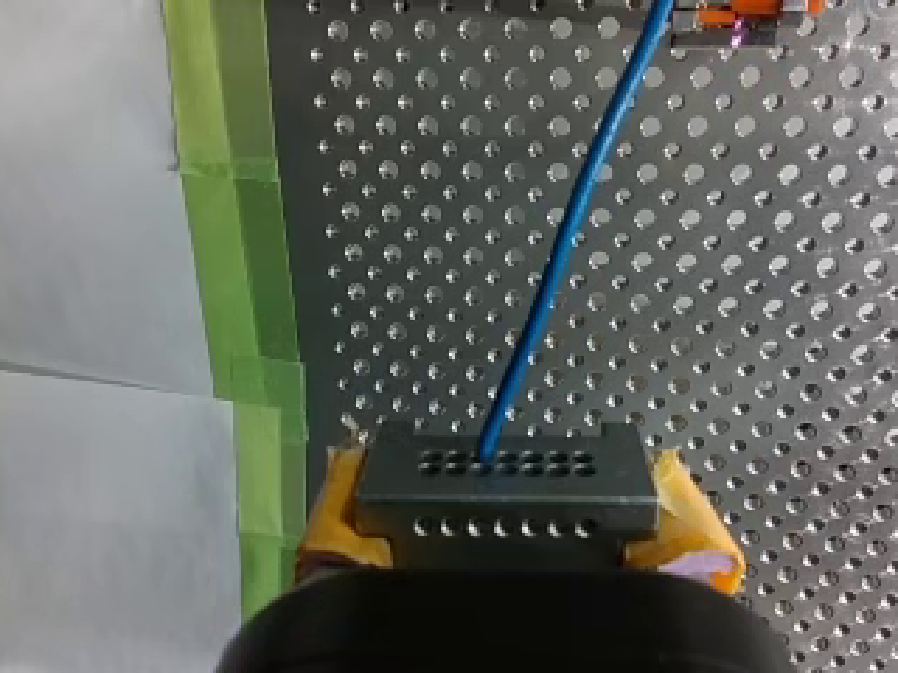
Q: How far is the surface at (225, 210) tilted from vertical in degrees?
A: 90°
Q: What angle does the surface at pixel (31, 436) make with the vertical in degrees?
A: 85°
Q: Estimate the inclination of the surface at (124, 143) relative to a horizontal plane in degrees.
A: 1°
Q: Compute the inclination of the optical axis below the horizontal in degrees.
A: 67°
